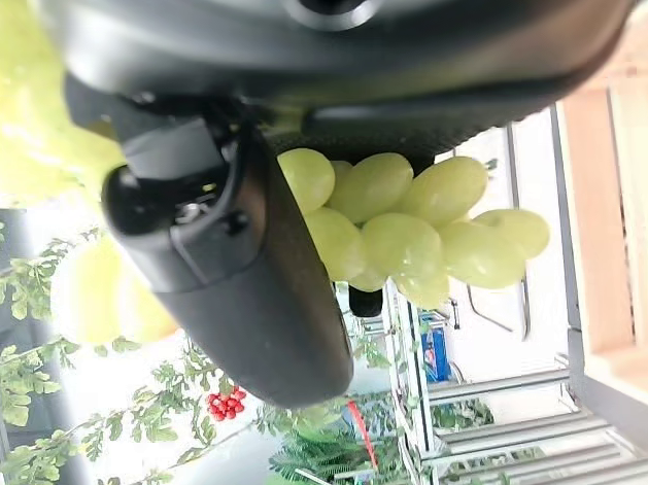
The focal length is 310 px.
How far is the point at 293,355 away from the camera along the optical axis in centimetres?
7.2

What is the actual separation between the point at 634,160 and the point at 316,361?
1.678 feet

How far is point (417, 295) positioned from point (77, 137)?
0.338ft

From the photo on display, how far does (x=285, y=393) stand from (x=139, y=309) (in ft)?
0.14

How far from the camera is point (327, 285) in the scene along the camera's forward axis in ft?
0.25

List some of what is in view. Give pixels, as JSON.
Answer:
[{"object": "grapes", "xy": [406, 228]}]

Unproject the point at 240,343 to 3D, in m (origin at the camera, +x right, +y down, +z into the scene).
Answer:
(-0.018, 0.022, 0.066)

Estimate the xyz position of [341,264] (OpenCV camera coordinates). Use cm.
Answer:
(0.6, 0.8, 10.3)

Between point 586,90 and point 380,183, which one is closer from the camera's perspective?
point 380,183

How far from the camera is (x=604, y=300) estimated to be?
1.285 feet

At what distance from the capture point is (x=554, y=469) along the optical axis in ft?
2.83

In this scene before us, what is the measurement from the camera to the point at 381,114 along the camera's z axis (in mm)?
62

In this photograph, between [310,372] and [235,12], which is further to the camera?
[310,372]

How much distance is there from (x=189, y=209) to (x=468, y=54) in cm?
5.0

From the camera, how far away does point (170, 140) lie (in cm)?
5.2

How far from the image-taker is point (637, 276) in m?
0.39

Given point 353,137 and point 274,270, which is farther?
point 353,137

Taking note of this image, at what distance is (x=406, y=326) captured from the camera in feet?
2.55
